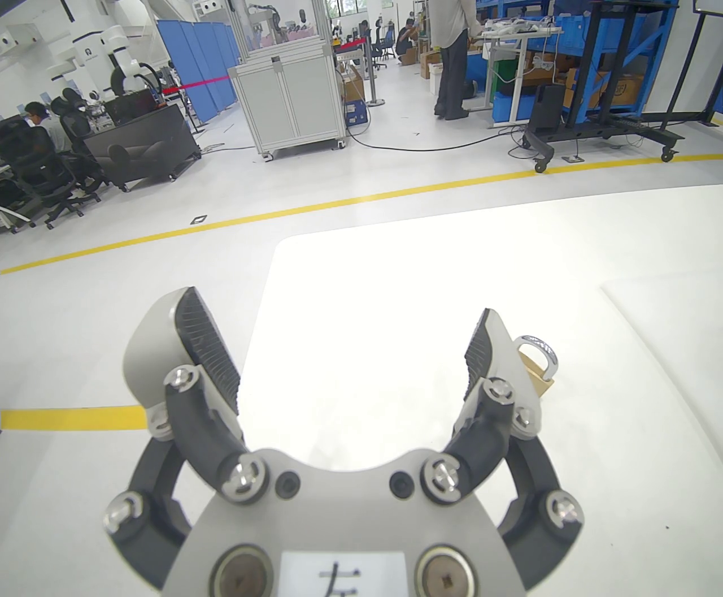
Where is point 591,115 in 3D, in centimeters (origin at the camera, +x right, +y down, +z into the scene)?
(189.8, -144.7, 196.7)

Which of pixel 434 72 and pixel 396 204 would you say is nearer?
pixel 396 204

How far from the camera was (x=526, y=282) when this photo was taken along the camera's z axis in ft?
1.06

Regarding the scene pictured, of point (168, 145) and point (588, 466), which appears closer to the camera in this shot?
point (588, 466)

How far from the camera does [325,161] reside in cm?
263.6

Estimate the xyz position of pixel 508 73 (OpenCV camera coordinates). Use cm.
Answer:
(156.8, -224.1, 253.5)

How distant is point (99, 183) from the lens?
3.32 m

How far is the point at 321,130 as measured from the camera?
274.4 centimetres

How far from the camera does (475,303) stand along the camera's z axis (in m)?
0.32

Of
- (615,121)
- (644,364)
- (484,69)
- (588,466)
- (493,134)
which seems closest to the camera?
(588,466)

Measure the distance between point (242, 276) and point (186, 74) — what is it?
20.216ft

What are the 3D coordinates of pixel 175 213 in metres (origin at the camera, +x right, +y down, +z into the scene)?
(-1.608, -0.774, 2.405)

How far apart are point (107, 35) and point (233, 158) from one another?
1709 mm

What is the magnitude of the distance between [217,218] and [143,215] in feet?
3.26

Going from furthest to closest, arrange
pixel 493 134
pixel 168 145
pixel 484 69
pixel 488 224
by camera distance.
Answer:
pixel 484 69, pixel 168 145, pixel 493 134, pixel 488 224

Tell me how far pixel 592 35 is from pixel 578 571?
2626mm

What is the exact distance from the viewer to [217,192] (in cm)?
256.3

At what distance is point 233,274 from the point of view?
1605 millimetres

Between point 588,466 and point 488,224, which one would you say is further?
point 488,224

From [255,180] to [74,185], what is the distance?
251.0cm

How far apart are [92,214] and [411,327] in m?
4.08

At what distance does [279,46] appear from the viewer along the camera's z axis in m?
2.24

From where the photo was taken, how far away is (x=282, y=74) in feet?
7.80
